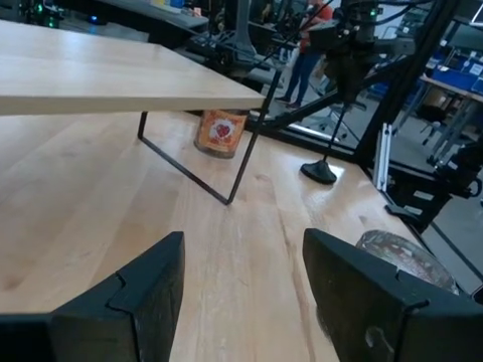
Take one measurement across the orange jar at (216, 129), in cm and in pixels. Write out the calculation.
Real size: about 7.1 cm
Edge pixels: (200, 125), (240, 136)
Size in pixels = sqrt((240 - 200)^2 + (136 - 125)^2) = 41 px
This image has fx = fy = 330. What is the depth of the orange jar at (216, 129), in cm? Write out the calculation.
Distance = focal length * real size / size in pixels = 330 * 7.1 / 41 = 57.1 cm
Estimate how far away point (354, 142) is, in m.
0.796
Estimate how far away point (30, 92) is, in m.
0.186
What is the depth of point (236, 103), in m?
0.330
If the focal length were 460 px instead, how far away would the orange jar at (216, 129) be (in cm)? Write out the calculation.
Distance = focal length * real size / size in pixels = 460 * 7.1 / 41 = 79.7 cm
